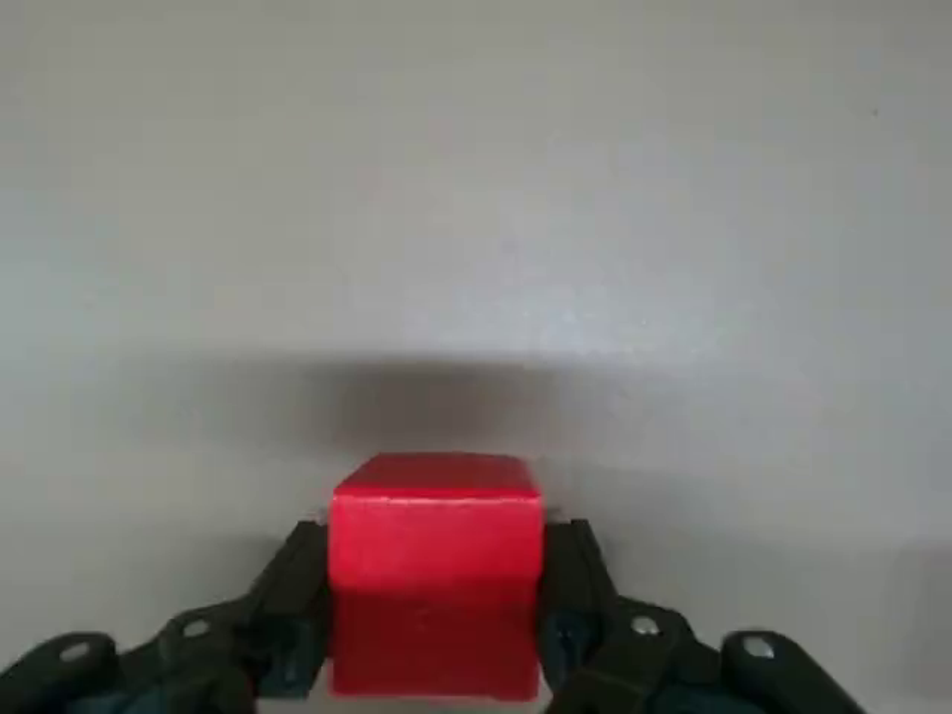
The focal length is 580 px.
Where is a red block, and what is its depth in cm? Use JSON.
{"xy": [435, 557], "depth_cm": 11.8}
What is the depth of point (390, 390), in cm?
18.3
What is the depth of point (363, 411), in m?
0.183
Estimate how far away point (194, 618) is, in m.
0.100
